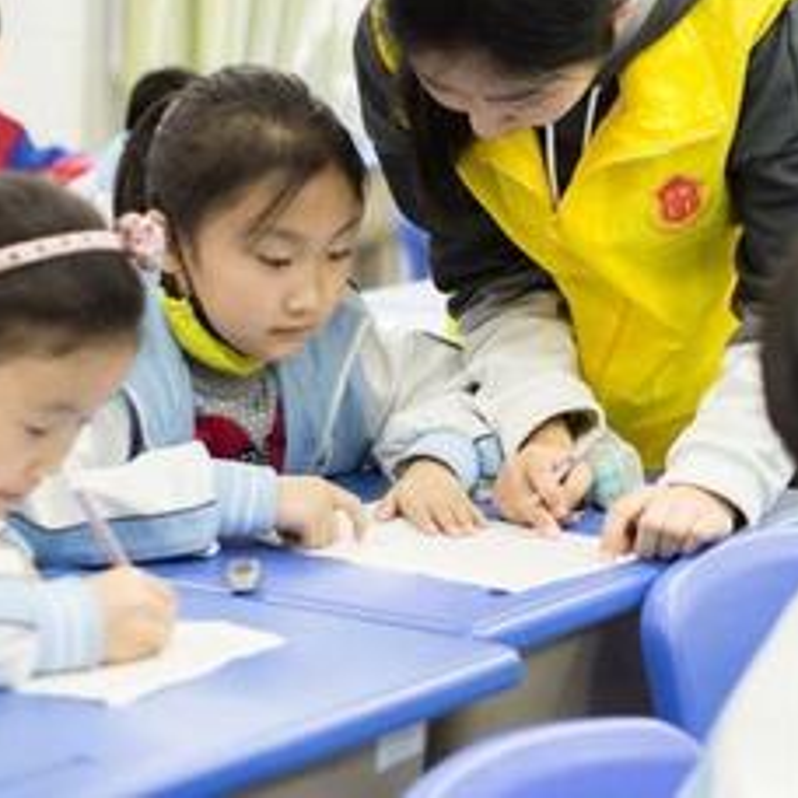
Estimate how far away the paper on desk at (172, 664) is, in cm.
142.7
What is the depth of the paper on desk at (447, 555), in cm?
180.0
